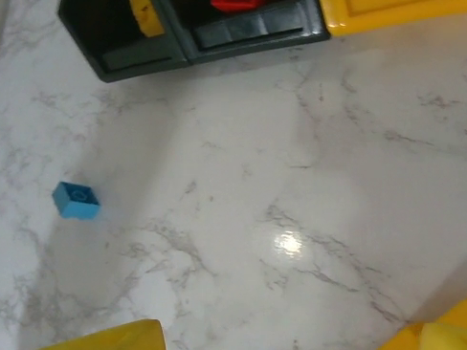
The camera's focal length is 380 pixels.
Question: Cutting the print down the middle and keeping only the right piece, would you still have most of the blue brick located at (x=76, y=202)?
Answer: no

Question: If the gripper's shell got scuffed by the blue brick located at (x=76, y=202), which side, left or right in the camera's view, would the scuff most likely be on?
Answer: left

